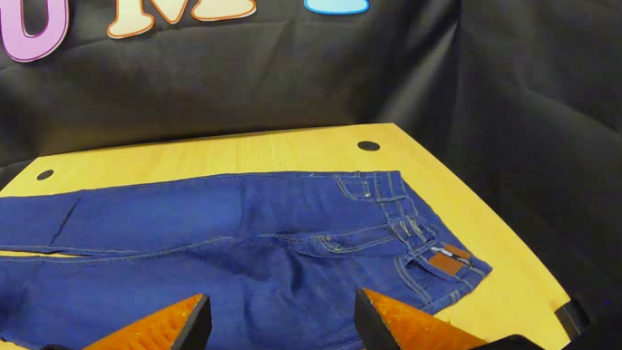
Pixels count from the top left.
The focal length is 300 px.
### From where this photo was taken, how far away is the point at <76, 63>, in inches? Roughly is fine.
The point at <76, 63> sits about 19 in away.

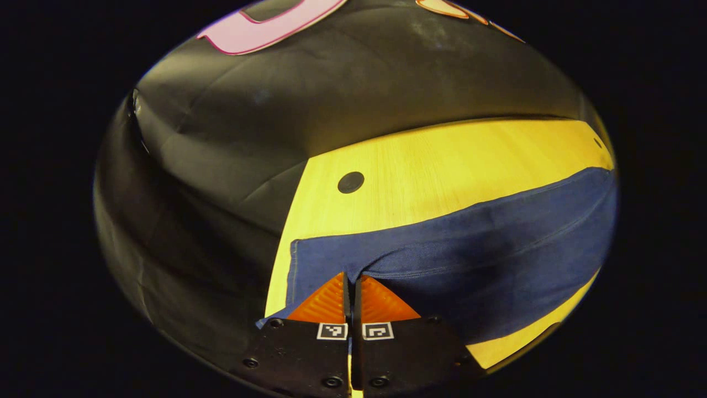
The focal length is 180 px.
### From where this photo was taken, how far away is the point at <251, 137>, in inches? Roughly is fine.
The point at <251, 137> sits about 13 in away.

